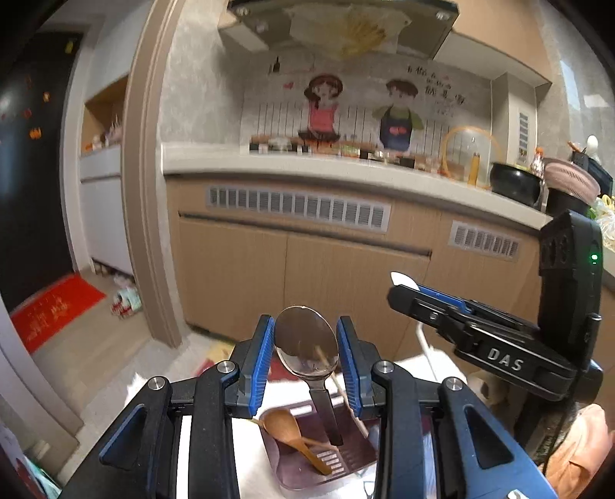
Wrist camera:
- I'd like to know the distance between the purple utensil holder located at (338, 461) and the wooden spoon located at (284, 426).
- About 124 millimeters.
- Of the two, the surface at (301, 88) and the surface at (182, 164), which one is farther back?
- The surface at (301, 88) is deeper.
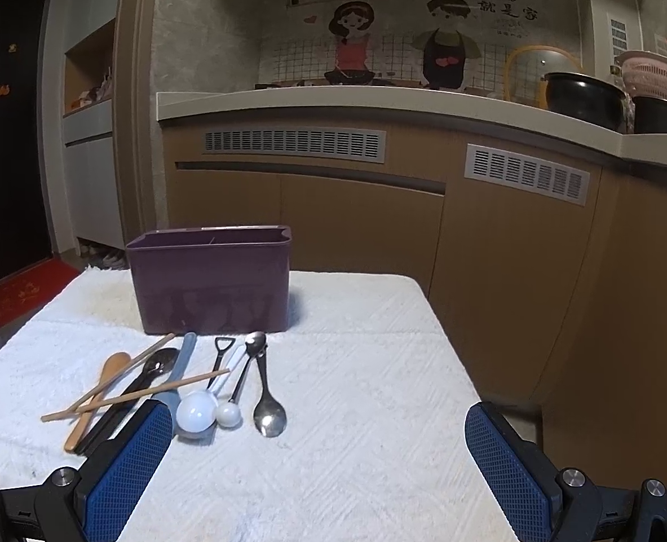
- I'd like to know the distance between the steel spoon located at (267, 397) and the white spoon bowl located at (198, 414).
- About 64 millimeters.
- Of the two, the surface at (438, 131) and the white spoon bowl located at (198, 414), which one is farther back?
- The surface at (438, 131) is deeper.
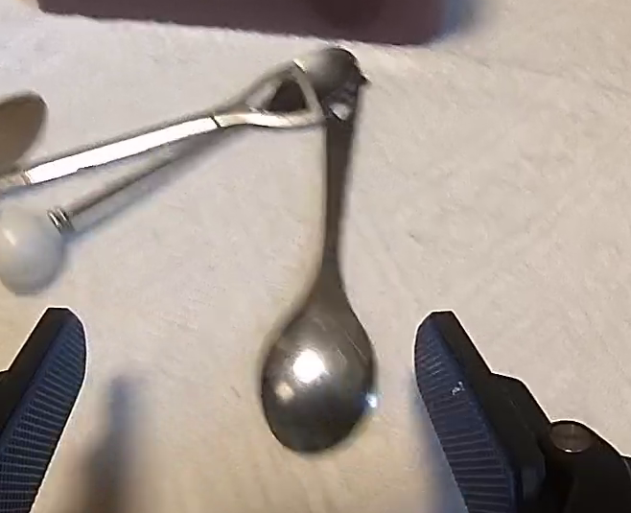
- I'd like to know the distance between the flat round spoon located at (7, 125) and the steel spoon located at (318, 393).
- About 147 millimeters.
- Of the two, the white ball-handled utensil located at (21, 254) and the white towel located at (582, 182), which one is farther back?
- The white towel is deeper.
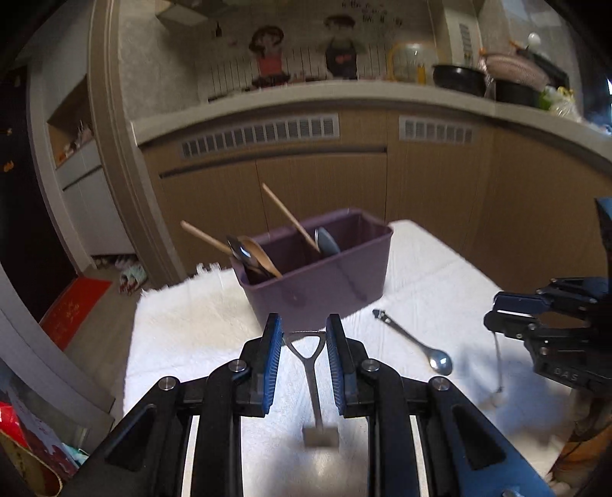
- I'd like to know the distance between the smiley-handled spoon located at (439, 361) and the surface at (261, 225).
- About 796 millimeters.
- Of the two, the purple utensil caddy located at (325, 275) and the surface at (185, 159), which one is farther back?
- The surface at (185, 159) is deeper.
